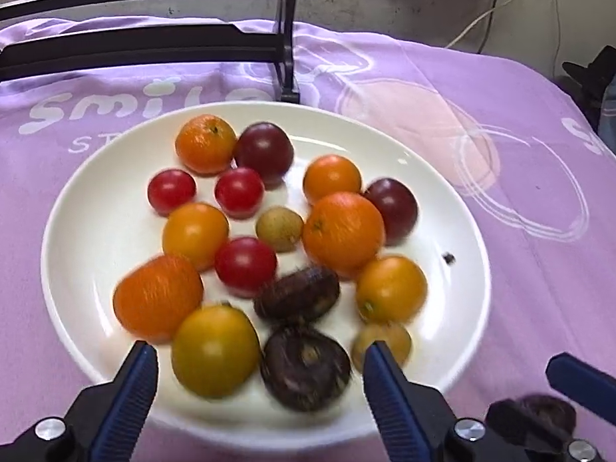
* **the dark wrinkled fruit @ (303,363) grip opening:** 4.0 cm
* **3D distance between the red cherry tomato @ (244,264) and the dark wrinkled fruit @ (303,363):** 5.7 cm
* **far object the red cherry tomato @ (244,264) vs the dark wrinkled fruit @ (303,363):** the red cherry tomato
